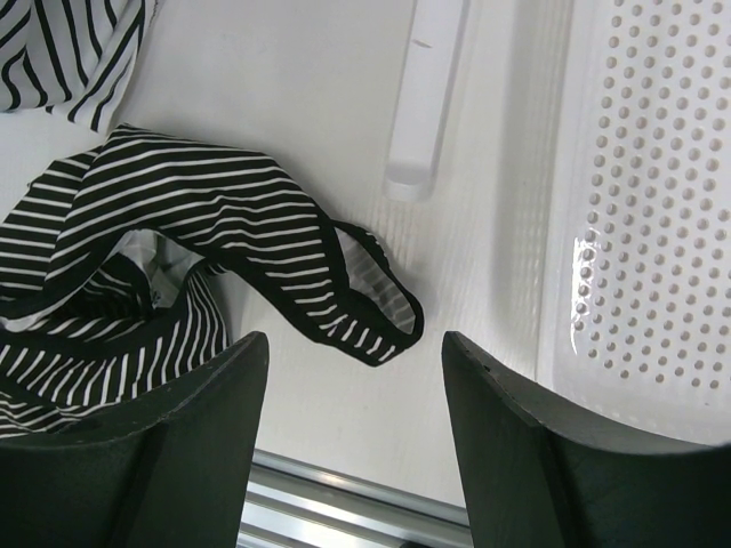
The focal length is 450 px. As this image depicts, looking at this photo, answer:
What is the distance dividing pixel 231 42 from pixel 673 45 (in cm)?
29.3

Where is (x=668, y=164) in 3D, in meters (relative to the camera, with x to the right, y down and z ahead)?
(0.191, -0.071, 0.279)

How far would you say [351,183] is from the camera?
32.2 centimetres

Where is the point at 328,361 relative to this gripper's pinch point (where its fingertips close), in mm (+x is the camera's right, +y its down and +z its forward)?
(-25, 44, 194)

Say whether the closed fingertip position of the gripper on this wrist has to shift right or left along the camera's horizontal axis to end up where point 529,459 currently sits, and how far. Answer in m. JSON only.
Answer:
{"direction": "right", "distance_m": 0.031}

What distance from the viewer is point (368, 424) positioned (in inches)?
13.51

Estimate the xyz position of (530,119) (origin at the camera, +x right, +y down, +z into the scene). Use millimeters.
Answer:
(109, -104, 293)

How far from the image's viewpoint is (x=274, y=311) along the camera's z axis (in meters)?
0.347

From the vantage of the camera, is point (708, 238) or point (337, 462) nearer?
point (708, 238)

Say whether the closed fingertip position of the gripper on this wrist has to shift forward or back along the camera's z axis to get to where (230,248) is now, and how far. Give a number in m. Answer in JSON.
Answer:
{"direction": "forward", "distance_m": 0.132}

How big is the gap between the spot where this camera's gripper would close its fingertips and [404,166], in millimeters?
175

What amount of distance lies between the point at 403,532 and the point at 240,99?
355mm

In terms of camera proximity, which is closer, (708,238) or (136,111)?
(708,238)

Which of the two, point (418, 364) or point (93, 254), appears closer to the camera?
point (93, 254)

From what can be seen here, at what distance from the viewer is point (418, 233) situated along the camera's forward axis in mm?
317

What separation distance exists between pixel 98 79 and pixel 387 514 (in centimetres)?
40.7

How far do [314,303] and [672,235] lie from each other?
0.231 metres

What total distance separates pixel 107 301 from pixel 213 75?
18.1 cm

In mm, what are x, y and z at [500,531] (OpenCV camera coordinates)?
(27, 51, 90)

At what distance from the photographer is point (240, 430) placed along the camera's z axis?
11.3cm

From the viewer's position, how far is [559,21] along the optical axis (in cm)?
28.2

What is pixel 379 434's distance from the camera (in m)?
0.342

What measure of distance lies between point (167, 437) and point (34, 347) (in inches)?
11.10

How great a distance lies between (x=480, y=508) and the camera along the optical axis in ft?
0.346

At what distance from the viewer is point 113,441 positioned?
0.199ft
